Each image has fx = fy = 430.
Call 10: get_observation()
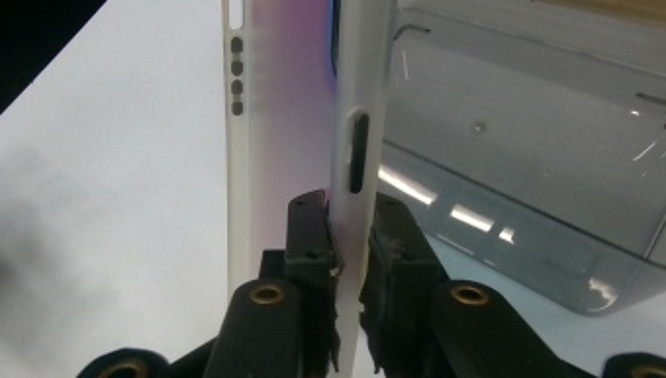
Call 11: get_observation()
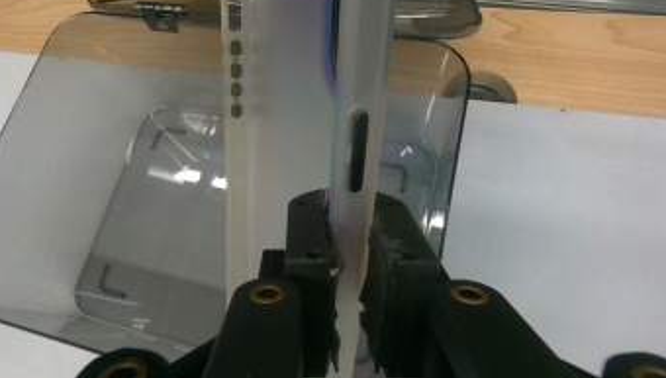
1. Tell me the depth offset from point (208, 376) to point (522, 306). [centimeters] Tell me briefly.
19.6 cm behind.
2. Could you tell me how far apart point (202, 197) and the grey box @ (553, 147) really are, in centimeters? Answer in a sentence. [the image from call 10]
The distance is about 24.2 cm.
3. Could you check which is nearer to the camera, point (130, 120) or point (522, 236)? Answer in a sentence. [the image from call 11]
Point (522, 236) is closer to the camera.
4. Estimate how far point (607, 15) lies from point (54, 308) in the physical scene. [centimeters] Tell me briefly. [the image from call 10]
45.3 cm
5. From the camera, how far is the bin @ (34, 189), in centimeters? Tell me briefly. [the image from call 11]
Roughly 23.7 cm from the viewpoint.
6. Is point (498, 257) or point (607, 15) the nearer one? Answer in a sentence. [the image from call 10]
Point (498, 257) is the nearer one.
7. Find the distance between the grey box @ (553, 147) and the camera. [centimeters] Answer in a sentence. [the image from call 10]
I'd estimate 27.8 cm.
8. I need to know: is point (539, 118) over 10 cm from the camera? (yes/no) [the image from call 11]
Yes
